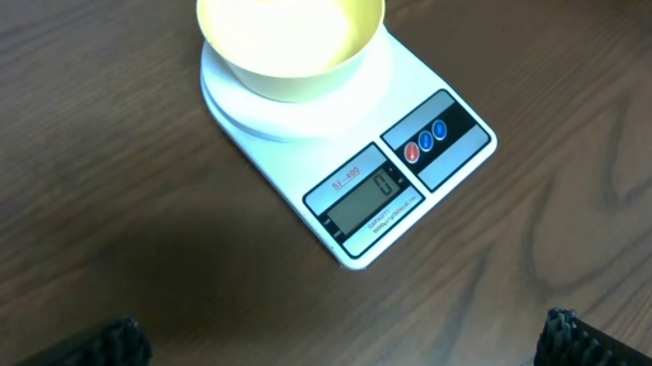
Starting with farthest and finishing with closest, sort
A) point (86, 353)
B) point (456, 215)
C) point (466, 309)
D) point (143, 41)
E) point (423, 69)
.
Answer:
1. point (143, 41)
2. point (423, 69)
3. point (456, 215)
4. point (466, 309)
5. point (86, 353)

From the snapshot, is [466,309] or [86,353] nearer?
[86,353]

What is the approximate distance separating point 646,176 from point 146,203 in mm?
375

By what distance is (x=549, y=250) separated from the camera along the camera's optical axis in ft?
0.919

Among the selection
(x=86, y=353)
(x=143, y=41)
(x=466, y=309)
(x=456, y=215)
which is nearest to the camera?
(x=86, y=353)

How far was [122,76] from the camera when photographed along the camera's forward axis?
1.123 ft

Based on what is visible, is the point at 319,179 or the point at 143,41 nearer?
the point at 319,179

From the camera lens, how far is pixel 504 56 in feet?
1.155

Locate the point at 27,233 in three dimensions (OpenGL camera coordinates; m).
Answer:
(-0.203, -0.035, -0.287)

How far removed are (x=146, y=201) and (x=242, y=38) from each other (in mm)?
133

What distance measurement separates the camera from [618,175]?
0.305m

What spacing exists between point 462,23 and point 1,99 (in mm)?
385

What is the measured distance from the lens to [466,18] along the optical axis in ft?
1.214

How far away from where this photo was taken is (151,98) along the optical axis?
333 mm

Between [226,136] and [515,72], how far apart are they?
245 millimetres

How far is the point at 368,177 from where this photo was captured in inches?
11.14

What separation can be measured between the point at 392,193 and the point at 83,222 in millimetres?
215

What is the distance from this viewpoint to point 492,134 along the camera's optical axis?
30.1 cm

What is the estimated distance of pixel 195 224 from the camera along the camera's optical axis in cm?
29.0

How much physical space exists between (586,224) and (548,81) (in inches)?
5.04

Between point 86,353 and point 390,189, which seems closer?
point 86,353

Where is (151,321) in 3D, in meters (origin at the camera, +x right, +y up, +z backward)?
(-0.110, -0.088, -0.263)

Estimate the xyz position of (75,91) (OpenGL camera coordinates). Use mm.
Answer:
(-198, 72, -337)
